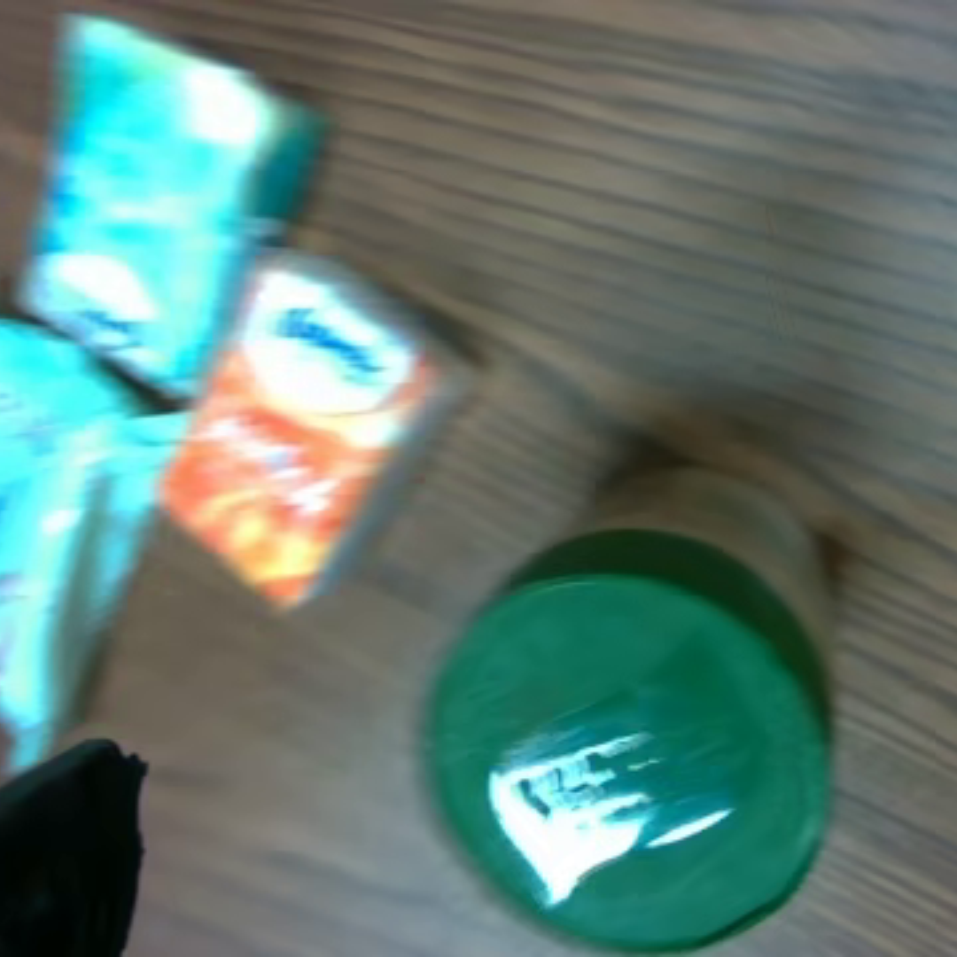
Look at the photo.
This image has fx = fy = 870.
If the green-lidded jar at (628,703) is nudged a bit to the right in the camera view, does the horizontal gap between it and the small teal packet at (184,147) shrink?

no

Asked which side of the green-lidded jar at (628,703) the small teal packet at (184,147) is on, which answer would be the truth, right or left?

left

Suppose the photo is turned upside down. Does the green-lidded jar at (628,703) end up nearer the top than the small teal packet at (184,147)?

yes

Suppose the photo is turned upside down. Does the green-lidded jar at (628,703) end up nearer the bottom than the orange packet at (333,386)?

no

For a loop over y counting down from height-1 in top-left-origin pixel coordinates, which is reached first, the small teal packet at (184,147) or the orange packet at (333,386)?

the orange packet

